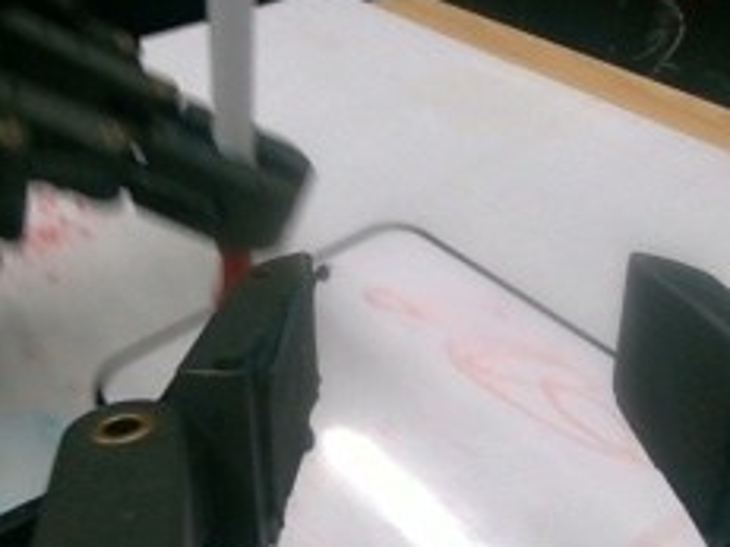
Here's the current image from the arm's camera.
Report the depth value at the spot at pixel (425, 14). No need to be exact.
61 centimetres or so.
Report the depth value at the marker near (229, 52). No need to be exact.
16 centimetres or so.
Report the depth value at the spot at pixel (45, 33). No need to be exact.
20 centimetres or so.
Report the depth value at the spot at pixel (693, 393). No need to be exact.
8 centimetres or so.
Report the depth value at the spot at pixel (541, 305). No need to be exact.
29 centimetres or so.
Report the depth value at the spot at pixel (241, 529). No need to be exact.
7 centimetres or so.
